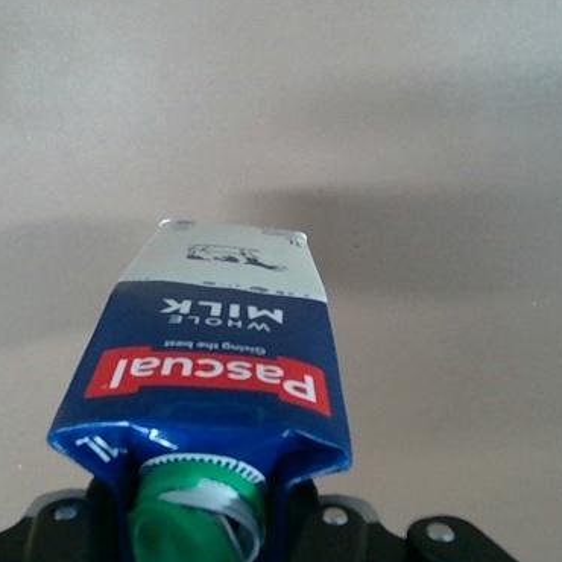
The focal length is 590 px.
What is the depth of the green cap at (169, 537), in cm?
12.0
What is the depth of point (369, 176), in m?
0.446
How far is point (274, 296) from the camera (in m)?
0.177
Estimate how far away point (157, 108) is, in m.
0.429
